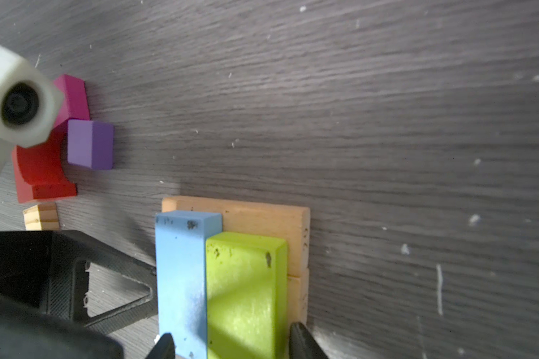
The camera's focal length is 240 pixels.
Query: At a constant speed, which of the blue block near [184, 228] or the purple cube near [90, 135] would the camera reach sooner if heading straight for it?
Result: the blue block
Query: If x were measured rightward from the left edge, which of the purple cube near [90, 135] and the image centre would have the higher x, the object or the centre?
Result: the centre
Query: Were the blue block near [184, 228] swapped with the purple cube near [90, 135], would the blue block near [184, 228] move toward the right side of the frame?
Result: no
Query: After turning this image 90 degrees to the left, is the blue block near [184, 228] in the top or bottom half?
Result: bottom
